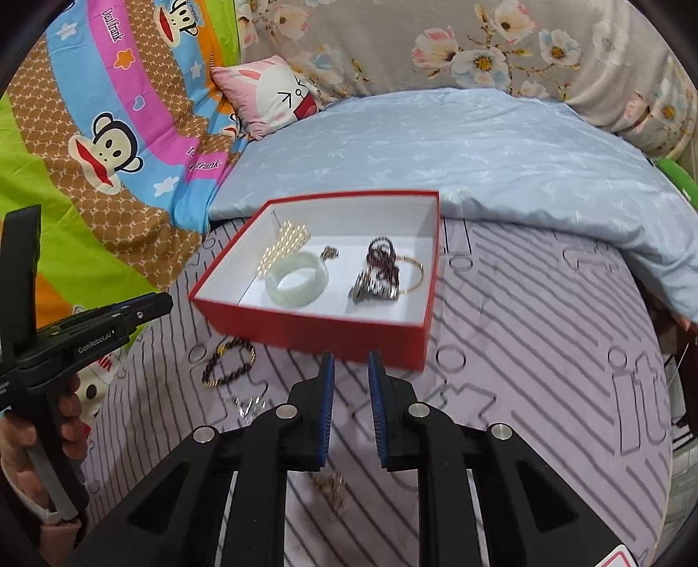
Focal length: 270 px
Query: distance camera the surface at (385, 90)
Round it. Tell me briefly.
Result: Approximately 84 cm.
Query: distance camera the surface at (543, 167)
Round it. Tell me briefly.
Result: Somewhere near 34 cm.
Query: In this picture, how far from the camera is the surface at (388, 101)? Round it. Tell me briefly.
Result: About 78 cm from the camera.
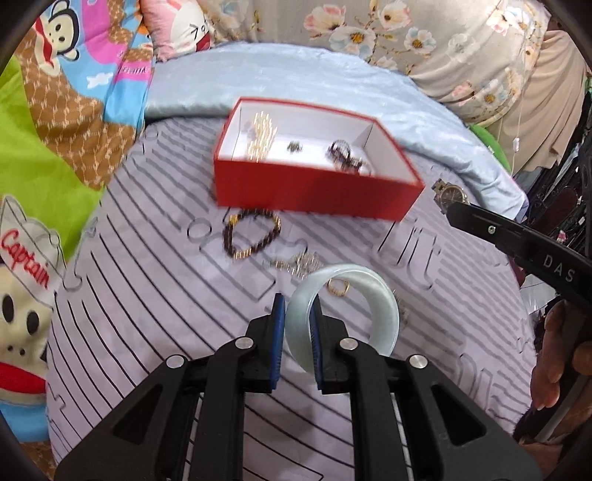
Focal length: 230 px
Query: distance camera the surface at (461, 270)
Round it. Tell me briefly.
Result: Approximately 25 cm.
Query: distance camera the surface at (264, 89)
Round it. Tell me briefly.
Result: Somewhere near 40 cm.
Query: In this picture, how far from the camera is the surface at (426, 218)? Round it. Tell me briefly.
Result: About 30 cm from the camera.
